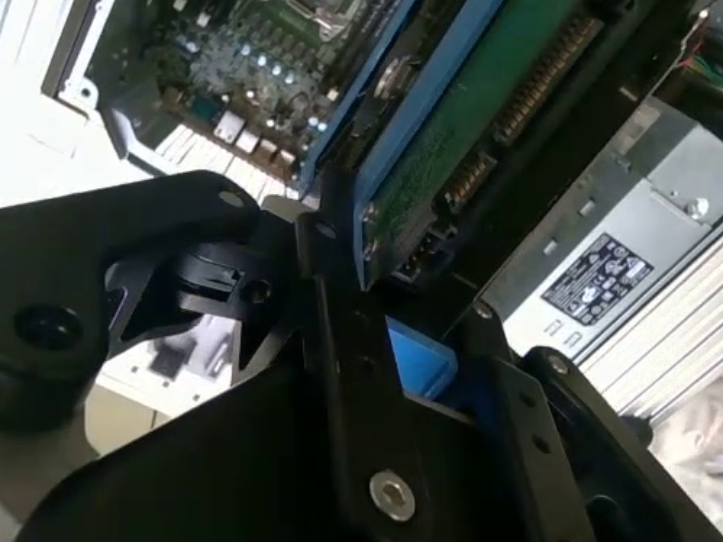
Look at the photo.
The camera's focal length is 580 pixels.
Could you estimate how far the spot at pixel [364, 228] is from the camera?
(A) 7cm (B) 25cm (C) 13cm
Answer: C
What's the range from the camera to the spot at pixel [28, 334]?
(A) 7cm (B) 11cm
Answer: A
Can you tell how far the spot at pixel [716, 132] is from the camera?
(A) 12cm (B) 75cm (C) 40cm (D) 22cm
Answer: C
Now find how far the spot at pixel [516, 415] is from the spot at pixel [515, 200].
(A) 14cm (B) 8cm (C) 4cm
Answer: C
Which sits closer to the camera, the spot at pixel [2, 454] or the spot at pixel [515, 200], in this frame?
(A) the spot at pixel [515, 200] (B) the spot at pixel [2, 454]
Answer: B
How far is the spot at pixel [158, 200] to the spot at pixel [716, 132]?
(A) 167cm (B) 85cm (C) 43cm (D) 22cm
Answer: C
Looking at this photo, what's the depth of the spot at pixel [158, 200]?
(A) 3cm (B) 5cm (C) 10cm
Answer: C
